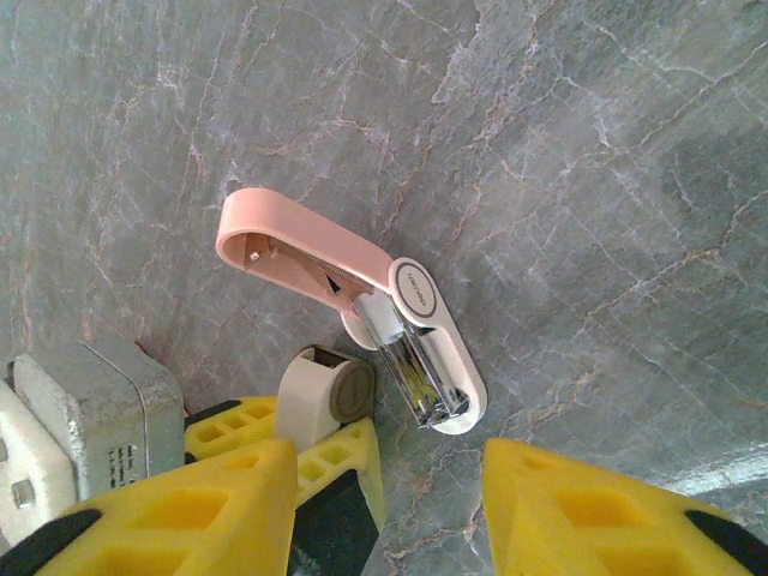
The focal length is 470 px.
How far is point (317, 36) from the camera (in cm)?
18.5
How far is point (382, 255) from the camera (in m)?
0.161
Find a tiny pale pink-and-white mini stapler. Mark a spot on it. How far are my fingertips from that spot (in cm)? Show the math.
Where the fingertips would meet: at (390, 460), depth: about 9.3 cm
Tiny pale pink-and-white mini stapler: at (249, 239), depth: about 13.5 cm
Forward = object depth - fingertip depth = 13.5 - 9.3 = 4.2 cm
Right of the fingertips: about -4.1 cm
Down from the fingertips: about -4.8 cm
Total distance = sqrt(forward^2 + right^2 + down^2) = sqrt(4.2^2 + (-4.1)^2 + (-4.8)^2) = 7.6 cm
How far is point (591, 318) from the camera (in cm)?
14.6
